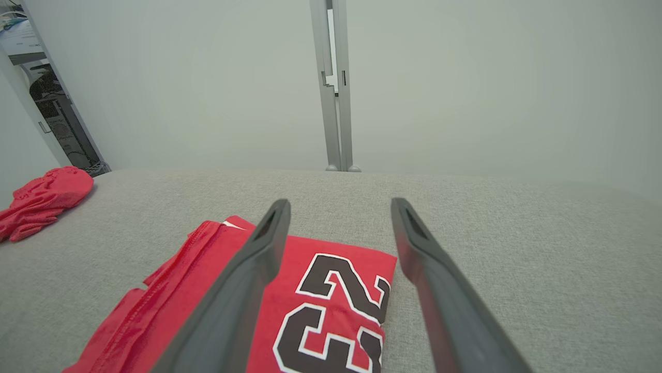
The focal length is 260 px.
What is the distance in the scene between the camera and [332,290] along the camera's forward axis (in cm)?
19.5

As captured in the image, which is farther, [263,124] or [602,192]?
[263,124]

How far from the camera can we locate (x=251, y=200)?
377 millimetres

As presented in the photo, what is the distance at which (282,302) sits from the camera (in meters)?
0.19

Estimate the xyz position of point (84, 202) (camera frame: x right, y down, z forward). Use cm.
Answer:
(-43.0, 3.0, 43.3)

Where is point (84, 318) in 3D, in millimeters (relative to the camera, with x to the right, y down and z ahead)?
(-233, 126, 231)

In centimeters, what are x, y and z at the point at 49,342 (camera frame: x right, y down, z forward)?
(-25.4, 14.2, 21.4)

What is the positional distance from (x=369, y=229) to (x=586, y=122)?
62.9cm

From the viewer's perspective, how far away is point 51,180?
440 millimetres

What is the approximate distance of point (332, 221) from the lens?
31.6 centimetres

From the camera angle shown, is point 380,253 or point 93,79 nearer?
point 380,253

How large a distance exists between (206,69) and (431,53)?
0.60 meters

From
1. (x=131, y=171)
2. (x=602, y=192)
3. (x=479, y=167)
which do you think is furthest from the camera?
(x=479, y=167)

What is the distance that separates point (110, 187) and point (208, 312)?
58.3 centimetres

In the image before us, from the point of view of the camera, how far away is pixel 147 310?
0.645ft

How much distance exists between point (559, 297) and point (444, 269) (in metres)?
0.22

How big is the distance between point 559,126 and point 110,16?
1.24 m

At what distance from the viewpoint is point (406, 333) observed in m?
0.19

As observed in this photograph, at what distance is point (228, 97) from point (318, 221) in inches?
23.68

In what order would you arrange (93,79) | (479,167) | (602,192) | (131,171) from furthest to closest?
(93,79) → (479,167) → (131,171) → (602,192)

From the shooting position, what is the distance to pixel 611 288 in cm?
21.0

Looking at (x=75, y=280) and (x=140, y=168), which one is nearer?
(x=75, y=280)

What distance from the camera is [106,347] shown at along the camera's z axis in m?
0.17
